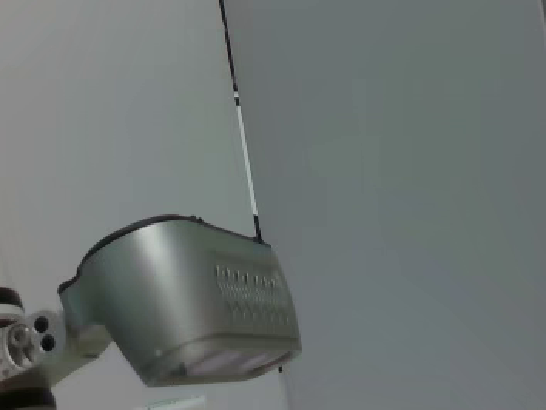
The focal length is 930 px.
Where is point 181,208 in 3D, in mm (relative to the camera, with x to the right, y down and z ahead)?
(-87, 3, 908)

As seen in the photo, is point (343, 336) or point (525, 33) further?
point (343, 336)

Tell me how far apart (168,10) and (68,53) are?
110 millimetres

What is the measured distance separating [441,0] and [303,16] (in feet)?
0.59

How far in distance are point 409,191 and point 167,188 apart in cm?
26.1

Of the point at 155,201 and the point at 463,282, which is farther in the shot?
the point at 155,201

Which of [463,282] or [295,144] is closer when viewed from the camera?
[463,282]

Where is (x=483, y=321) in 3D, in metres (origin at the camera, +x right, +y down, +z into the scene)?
(0.158, 0.088, 0.697)

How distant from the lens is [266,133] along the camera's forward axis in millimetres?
911

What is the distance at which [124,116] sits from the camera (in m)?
0.89

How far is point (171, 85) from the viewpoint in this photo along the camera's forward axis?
0.91 metres

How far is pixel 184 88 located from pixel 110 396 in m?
0.29

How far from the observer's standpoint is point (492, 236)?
678mm

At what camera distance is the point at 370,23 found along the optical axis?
2.486 feet

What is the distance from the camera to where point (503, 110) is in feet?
2.14

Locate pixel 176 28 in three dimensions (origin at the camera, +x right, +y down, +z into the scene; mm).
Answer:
(-94, -173, 919)

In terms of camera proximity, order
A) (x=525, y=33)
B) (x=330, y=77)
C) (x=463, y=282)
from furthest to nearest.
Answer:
1. (x=330, y=77)
2. (x=463, y=282)
3. (x=525, y=33)

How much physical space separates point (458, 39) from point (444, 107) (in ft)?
0.18

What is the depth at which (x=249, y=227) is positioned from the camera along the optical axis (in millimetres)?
937

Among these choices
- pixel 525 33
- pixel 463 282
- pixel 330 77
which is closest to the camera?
pixel 525 33

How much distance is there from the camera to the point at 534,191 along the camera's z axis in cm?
64.0

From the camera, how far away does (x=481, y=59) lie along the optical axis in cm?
66.2

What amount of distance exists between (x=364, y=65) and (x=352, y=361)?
26.5cm
